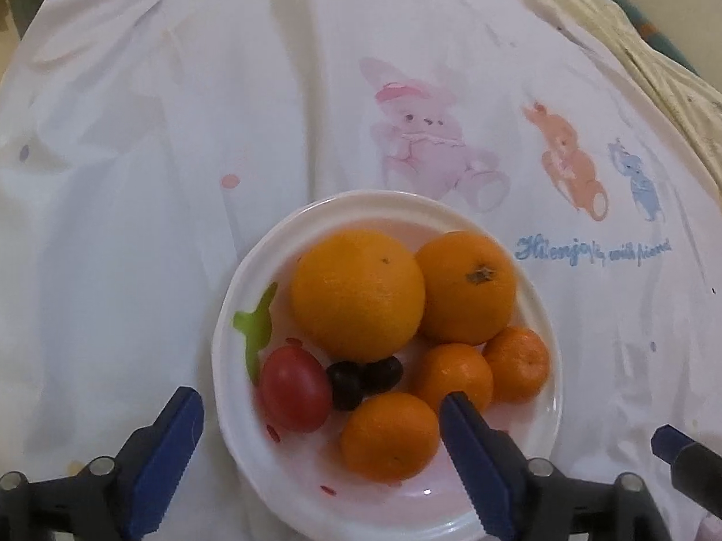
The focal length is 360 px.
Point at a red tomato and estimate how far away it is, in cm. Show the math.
Pixel: (294, 389)
Edges: (289, 430), (302, 348)
Span in pixels = √((302 − 289)² + (430 − 348)²) = 83 px
Real span ≈ 3.7 cm
Distance from the camera = focal length × real span ÷ span in pixels = 360 × 3.7 ÷ 83 = 16.0 cm
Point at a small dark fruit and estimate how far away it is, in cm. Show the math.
Pixel: (380, 376)
Edges: (361, 383), (403, 369)
Span in pixels = √((403 − 361)² + (383 − 369)²) = 44 px
Real span ≈ 2.2 cm
Distance from the camera = focal length × real span ÷ span in pixels = 360 × 2.2 ÷ 44 = 18.0 cm
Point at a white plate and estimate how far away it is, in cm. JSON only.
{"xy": [425, 517], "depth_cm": 15.1}
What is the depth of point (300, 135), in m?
0.212
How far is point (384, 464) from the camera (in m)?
0.141
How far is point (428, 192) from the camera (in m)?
0.224
